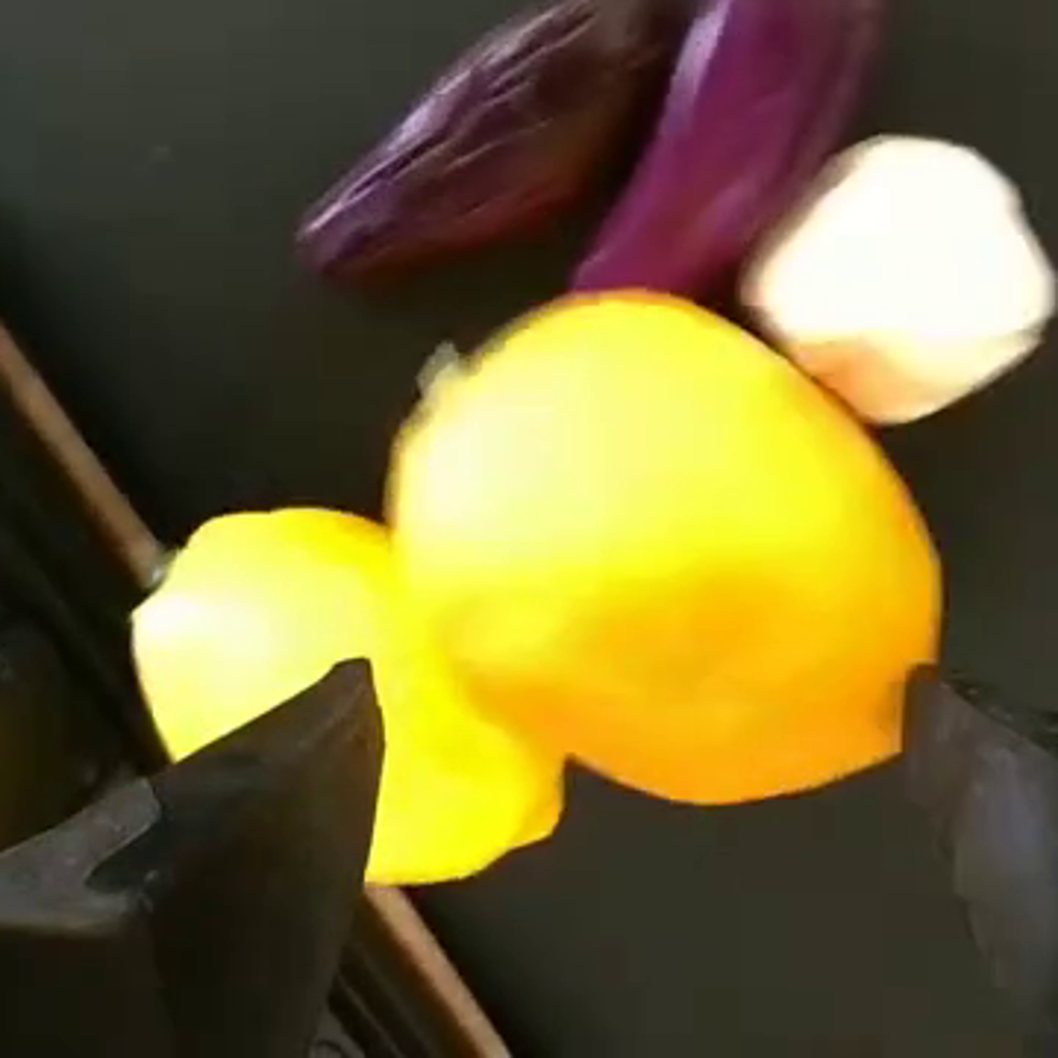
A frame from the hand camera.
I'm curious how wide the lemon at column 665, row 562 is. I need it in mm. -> 66
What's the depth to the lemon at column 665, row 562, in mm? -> 100
